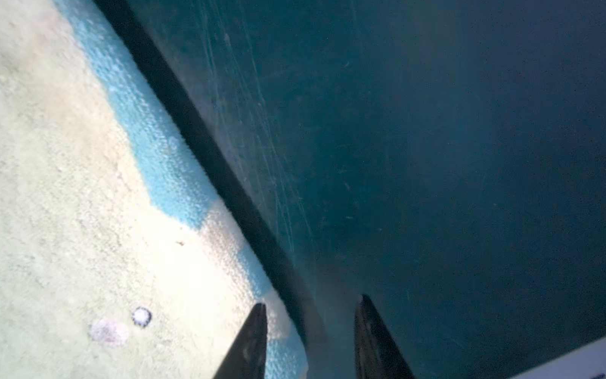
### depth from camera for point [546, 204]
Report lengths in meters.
Looks like 0.115 meters.

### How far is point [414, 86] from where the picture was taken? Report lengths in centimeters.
I'd say 10.0 centimeters.

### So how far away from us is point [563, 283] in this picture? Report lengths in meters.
Its depth is about 0.126 meters.

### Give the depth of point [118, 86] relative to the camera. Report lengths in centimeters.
That's 9.0 centimeters.

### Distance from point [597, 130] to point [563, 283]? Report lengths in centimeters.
6.7 centimeters

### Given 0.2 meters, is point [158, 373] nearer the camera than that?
Yes.

